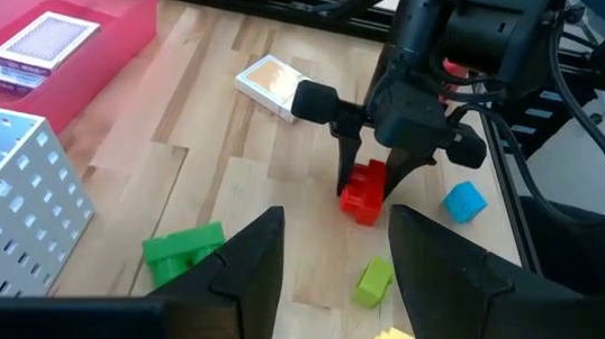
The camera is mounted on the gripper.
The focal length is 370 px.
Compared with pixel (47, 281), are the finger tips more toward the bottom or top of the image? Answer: Top.
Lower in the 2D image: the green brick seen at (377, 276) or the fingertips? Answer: The green brick seen at (377, 276).
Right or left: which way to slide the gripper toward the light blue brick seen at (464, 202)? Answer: Right.
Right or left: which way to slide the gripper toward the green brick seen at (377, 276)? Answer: Right.
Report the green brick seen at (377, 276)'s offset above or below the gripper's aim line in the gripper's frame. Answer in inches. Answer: 5.7 in down.
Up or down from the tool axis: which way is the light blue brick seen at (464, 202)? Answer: Down.
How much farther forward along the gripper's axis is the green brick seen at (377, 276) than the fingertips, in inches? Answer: 6.1 in.
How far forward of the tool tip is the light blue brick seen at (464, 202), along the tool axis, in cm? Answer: 24.1 cm.
